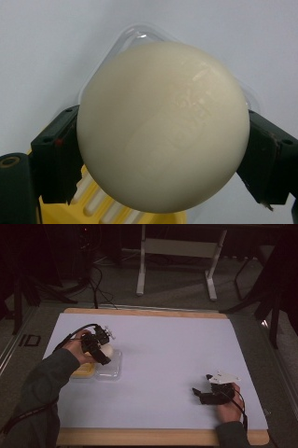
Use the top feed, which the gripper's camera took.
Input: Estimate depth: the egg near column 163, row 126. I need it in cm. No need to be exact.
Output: 7 centimetres
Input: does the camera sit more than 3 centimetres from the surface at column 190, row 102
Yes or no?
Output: Yes
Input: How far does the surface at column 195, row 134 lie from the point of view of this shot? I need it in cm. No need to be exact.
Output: 7 centimetres
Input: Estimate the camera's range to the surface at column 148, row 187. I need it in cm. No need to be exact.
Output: 7 centimetres
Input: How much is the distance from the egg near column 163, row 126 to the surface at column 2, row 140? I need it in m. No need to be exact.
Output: 0.20 metres
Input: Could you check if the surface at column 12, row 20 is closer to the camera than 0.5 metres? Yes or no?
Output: Yes
